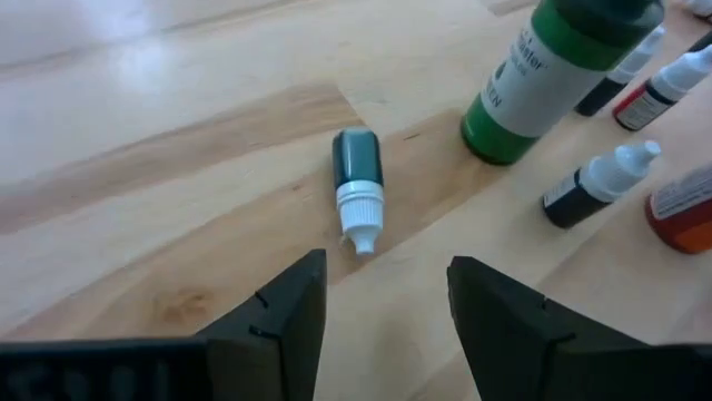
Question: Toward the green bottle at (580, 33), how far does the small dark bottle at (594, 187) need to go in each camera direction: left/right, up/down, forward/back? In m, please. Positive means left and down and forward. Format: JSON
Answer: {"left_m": 0.021, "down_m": -0.047, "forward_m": -0.026}

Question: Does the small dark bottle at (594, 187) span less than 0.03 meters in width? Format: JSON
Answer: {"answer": true}

